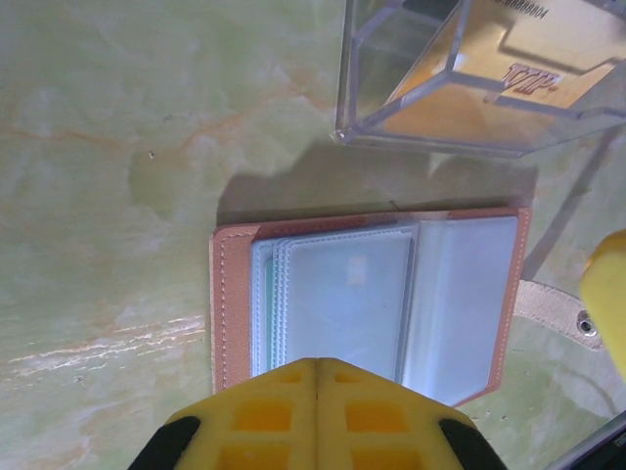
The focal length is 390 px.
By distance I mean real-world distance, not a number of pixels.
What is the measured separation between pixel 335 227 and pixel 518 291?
0.130 meters

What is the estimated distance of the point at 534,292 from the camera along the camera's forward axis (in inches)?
8.12

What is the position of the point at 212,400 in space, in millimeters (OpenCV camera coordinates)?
(-18, 30, 70)

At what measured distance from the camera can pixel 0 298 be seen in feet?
0.324

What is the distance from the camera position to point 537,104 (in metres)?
0.149

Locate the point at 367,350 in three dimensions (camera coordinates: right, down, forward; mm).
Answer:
(21, 46, 152)

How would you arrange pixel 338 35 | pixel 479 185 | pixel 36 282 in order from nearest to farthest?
pixel 36 282
pixel 338 35
pixel 479 185

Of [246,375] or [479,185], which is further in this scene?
[479,185]

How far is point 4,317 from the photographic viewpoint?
0.100m

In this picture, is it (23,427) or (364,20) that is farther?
(364,20)

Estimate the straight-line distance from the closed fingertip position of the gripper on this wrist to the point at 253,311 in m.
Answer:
0.038

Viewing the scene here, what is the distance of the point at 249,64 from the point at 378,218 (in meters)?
0.073

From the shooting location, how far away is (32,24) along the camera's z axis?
0.089 m

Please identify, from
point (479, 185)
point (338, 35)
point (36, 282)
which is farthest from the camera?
point (479, 185)

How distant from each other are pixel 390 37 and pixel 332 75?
28 millimetres

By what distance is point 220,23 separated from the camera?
0.356 ft

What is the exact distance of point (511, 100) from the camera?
14.2 centimetres

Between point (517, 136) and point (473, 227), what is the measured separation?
4.7 centimetres

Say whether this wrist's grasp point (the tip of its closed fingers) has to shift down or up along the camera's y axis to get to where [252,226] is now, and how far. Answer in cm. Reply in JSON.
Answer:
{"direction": "up", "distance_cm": 3.2}

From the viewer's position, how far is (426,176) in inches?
6.34

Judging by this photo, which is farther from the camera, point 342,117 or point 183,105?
point 342,117

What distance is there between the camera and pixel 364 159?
143mm

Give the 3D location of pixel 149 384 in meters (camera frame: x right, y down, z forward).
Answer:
(-0.053, 0.049, 0.124)

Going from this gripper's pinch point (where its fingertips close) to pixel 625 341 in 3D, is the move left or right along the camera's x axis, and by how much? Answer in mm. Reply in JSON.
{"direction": "right", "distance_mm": 67}

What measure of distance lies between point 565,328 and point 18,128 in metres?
0.236

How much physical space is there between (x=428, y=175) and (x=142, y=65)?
113 millimetres

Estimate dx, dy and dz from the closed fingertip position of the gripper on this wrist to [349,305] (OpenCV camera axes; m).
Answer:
(0.012, -0.004, 0.047)
